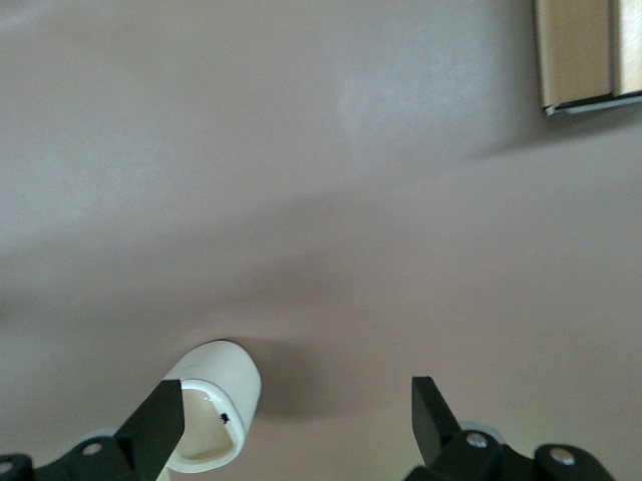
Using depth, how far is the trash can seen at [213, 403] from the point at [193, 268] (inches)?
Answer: Approximately 7.9 in
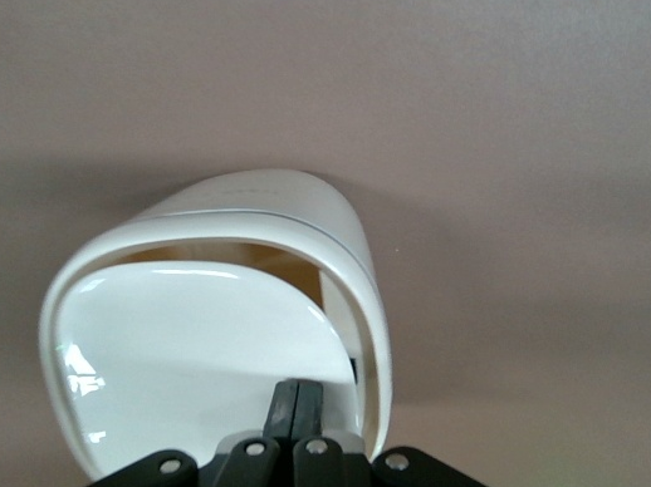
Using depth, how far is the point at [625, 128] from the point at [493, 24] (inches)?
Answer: Approximately 3.8 in
